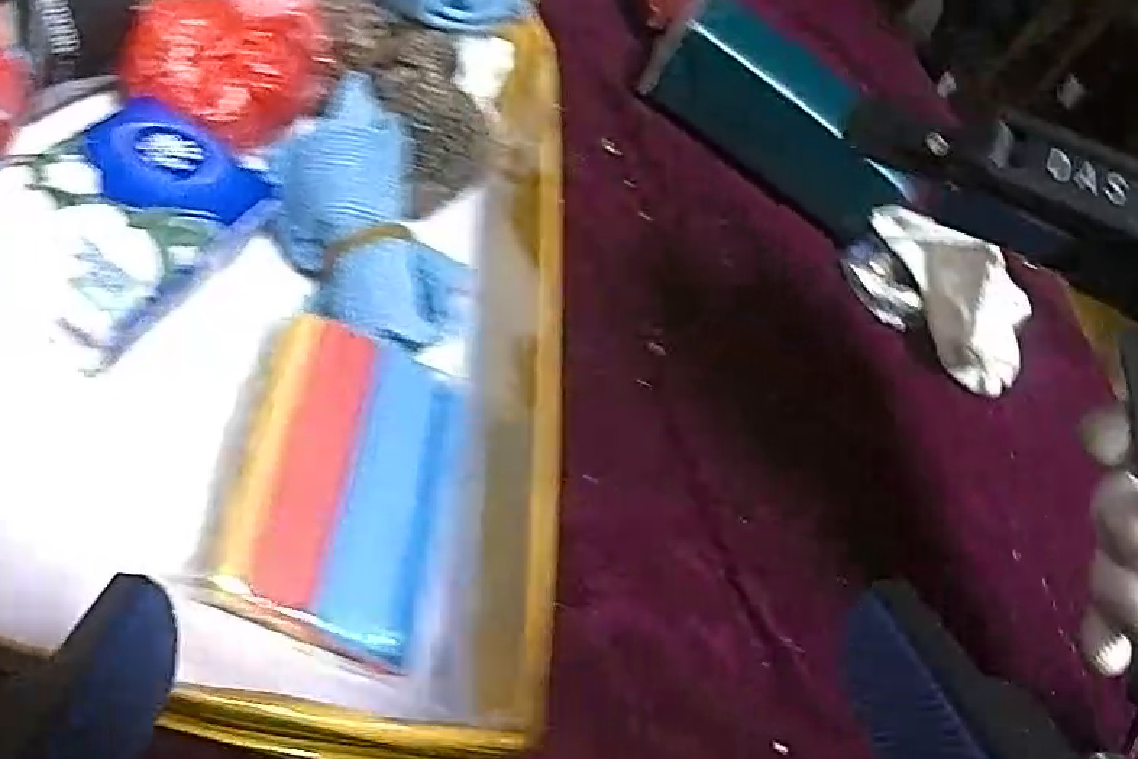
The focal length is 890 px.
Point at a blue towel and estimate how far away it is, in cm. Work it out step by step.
Position in the image: (343, 175)
Opposite edges: (283, 254), (406, 202)
Apparent size = √((406 − 283)² + (254 − 202)²) = 134 px
Actual size ≈ 3.7 cm
Depth = focal length × actual size ÷ apparent size = 890 × 3.7 ÷ 134 = 24.6 cm
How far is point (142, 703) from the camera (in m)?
0.096
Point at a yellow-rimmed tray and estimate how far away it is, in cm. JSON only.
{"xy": [520, 286], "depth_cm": 24.5}
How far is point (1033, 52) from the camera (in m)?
2.918
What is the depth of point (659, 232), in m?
0.362
